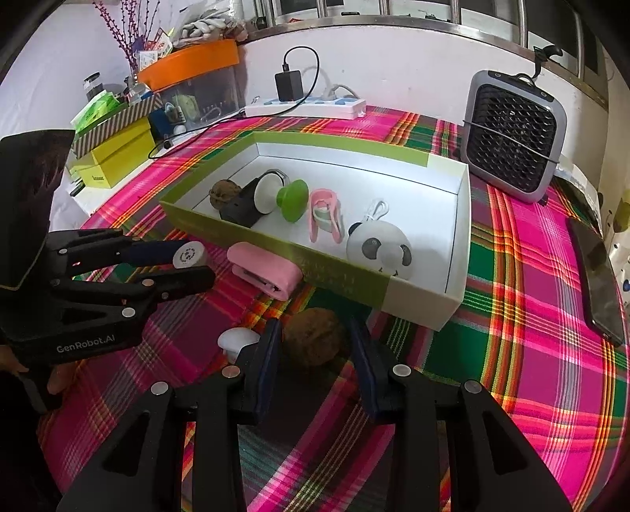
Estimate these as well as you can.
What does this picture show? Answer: The picture shows black gripper jaws reaching towards a brown, rounded object on a table with a colourful plaid cloth, in front of an open box of small items.
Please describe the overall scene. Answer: A table covered with a brightly coloured plaid cloth holds an open white box with green edges, containing several small objects, including one with a panda face. Black gripper jaws are positioned around a brown, rounded, wrinkled object in the foreground, and another black gripper device is visible on the left. A grey device with a dark grille, a power strip and assorted storage boxes stand towards the back of the table, while a dark, phone-like object lies on the right.
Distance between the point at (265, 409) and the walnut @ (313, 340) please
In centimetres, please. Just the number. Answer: 4.1
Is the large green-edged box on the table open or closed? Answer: Open at the top
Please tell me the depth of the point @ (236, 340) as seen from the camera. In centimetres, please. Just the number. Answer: 10.9
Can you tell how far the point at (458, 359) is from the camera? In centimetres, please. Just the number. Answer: 10.9
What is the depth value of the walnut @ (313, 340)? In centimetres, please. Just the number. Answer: 10.5
